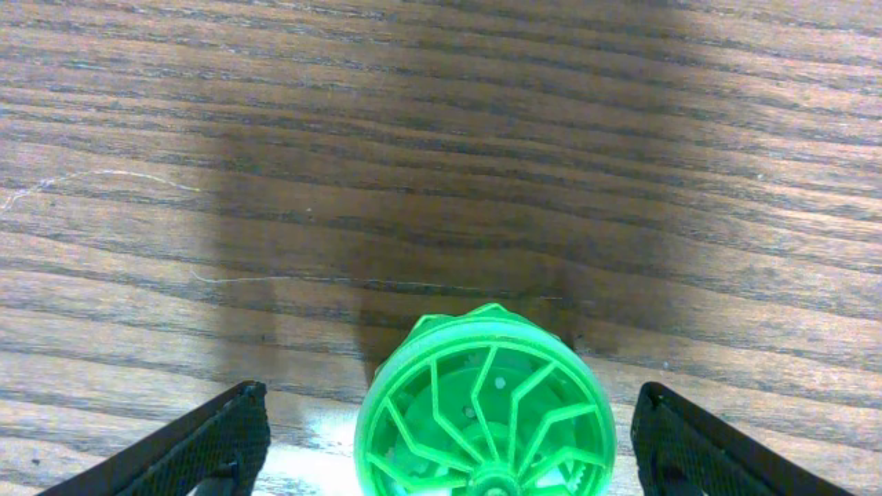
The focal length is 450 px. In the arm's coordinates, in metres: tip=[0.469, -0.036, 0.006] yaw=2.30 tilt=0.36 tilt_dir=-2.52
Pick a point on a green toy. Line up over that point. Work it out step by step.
Green toy: pixel (485, 418)
Going straight down, the gripper lands at: (440, 407)
Error right in the image ≈ 0.007 m
Error up in the image ≈ 0.005 m (measured parallel to the ground, though from here the point appears below the landing spot)
Image right, in the arm's axes = (cos(yaw), sin(yaw)) = (cos(2.30), sin(2.30)) = (-0.666, 0.746)
Image up, in the arm's axes = (-sin(yaw), cos(yaw)) = (-0.746, -0.666)
Move = error right · image right + error up · image up = 0.007 · (-0.666, 0.746) + 0.005 · (-0.746, -0.666) = (-0.008, 0.002) m
New position = tip + move = (0.469, -0.036) + (-0.008, 0.002) = (0.461, -0.034) m
Distance to move = √((-0.008)² + 0.002²) = 0.008 m
Lined up before moving (within 0.02 m)? 0.008 < 0.02, so yes
